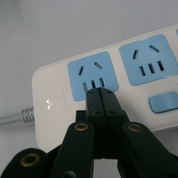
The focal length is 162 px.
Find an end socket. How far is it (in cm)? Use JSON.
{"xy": [93, 74], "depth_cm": 12.2}
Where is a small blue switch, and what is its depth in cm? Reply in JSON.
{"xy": [165, 101], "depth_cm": 10.2}
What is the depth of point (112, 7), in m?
0.177
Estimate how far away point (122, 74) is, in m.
0.116
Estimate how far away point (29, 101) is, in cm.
16.4
